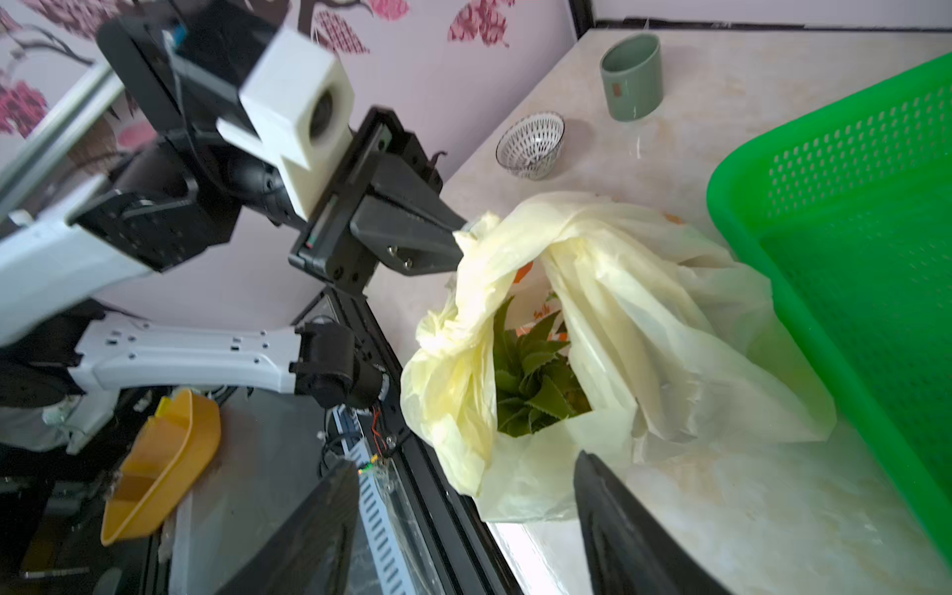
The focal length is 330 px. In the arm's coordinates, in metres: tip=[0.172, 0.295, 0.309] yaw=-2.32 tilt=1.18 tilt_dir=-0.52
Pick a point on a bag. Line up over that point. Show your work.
Bag: pixel (636, 298)
Spot straight below the gripper: (541, 506)
Error right in the picture ≈ 0.059 m
Error up in the picture ≈ 0.062 m
Picture right, in the arm's axes = (cos(yaw), sin(yaw)) = (cos(-2.32), sin(-2.32)) = (-0.681, -0.732)
Picture up, in the arm's axes = (-sin(yaw), cos(yaw)) = (0.732, -0.681)
Move = error right × picture right + error up × picture up = 0.059 × (-0.681, -0.732) + 0.062 × (0.732, -0.681) = (0.005, -0.085) m
Target = tip + move = (0.172, 0.295) + (0.005, -0.085) = (0.177, 0.210) m
Length of the move = √(0.005² + (-0.085)²) = 0.085 m
Lined up before the move (within 0.02 m)? 0.085 ≥ 0.02, so no
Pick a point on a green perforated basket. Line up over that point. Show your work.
Green perforated basket: pixel (831, 197)
Spot straight below the gripper: (541, 506)
Error right in the picture ≈ 0.264 m
Error up in the picture ≈ 0.251 m
Picture right, in the arm's axes = (cos(yaw), sin(yaw)) = (cos(-2.32), sin(-2.32)) = (-0.681, -0.732)
Picture up, in the arm's axes = (-sin(yaw), cos(yaw)) = (0.732, -0.681)
Move = error right × picture right + error up × picture up = 0.264 × (-0.681, -0.732) + 0.251 × (0.732, -0.681) = (0.004, -0.364) m
Target = tip + move = (0.172, 0.295) + (0.004, -0.364) = (0.176, -0.069) m
Length of the move = √(0.004² + (-0.364)²) = 0.364 m
Lined up before the move (within 0.02 m)? 0.364 ≥ 0.02, so no
